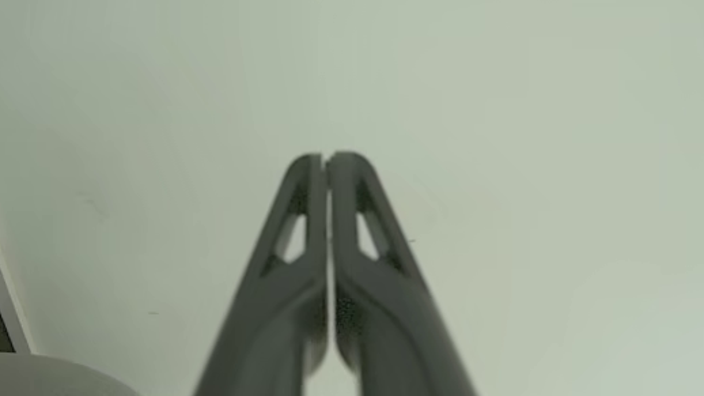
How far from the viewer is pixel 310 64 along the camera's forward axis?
2.220 feet

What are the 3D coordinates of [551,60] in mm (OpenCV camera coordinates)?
(204, -142, 680)

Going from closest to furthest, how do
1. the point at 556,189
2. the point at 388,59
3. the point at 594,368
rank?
1. the point at 388,59
2. the point at 556,189
3. the point at 594,368

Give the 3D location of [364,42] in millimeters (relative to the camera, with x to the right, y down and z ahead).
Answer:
(13, -158, 663)

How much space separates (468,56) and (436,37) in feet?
0.132

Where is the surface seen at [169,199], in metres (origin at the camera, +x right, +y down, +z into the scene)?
(-0.220, 0.001, 0.792)

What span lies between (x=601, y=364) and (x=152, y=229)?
0.655 m

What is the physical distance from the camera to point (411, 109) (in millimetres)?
714

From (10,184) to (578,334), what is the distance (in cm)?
76.9

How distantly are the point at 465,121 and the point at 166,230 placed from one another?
389mm

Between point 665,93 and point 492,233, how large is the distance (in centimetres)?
25.3

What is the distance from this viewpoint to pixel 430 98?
708 mm

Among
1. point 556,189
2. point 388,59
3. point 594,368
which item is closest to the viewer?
point 388,59

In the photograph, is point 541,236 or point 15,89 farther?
point 541,236

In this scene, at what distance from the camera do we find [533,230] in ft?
2.714

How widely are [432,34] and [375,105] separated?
0.328 ft

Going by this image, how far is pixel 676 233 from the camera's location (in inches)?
32.82

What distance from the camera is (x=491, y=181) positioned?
780mm

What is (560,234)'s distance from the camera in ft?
2.734

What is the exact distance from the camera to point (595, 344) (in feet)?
3.165

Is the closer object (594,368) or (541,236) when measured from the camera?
(541,236)

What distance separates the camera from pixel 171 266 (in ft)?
2.835
